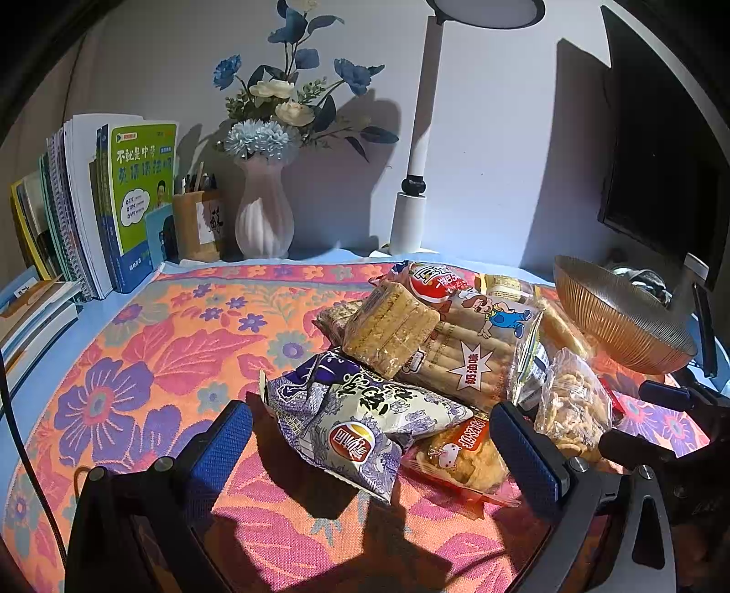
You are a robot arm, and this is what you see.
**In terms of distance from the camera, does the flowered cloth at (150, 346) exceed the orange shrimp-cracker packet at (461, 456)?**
yes

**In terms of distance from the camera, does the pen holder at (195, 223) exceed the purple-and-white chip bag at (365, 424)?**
yes

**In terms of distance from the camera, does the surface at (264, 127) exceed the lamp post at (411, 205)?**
no

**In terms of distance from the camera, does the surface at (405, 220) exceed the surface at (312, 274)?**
yes

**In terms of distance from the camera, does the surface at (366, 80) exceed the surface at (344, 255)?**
no

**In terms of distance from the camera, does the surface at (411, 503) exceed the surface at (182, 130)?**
no

